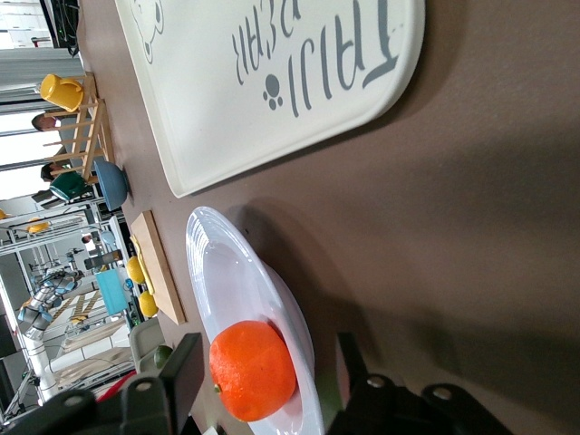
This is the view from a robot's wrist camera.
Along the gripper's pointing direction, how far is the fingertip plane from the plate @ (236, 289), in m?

about 0.162 m

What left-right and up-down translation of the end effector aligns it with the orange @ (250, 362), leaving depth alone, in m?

left by 0.018 m / down by 0.053 m

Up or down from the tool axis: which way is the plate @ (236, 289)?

down

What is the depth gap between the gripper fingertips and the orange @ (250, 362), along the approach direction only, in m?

about 0.083 m

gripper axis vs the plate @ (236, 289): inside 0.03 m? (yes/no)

no

